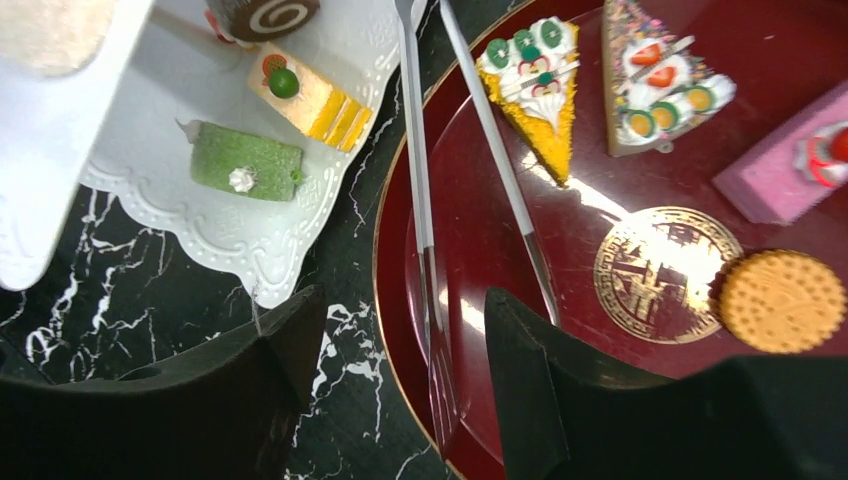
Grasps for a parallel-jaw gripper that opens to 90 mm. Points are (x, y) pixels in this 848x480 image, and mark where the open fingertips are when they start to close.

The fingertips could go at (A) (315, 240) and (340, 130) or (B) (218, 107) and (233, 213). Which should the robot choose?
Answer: B

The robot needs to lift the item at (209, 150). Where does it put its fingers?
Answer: [[244, 207], [261, 116]]

